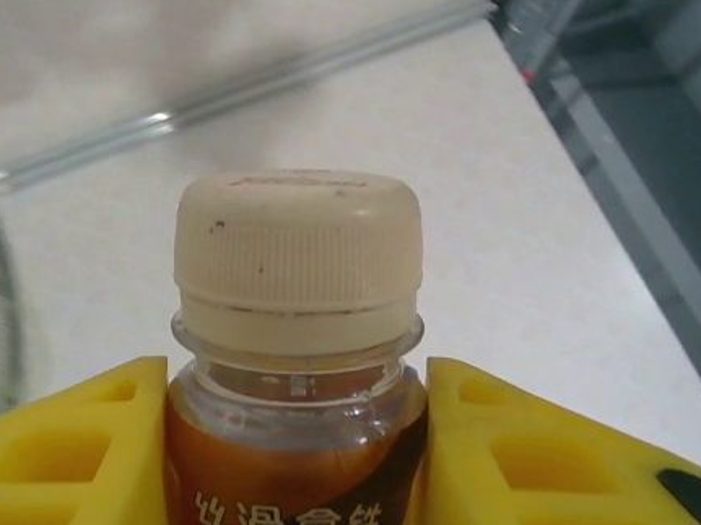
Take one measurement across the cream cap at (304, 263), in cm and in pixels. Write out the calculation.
Real span ≈ 3.2 cm
Endpoints: (176, 263), (420, 263)
Apparent span = 420 − 176 = 244 px
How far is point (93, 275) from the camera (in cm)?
88.2
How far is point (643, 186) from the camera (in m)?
2.848
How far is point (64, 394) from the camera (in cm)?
8.0
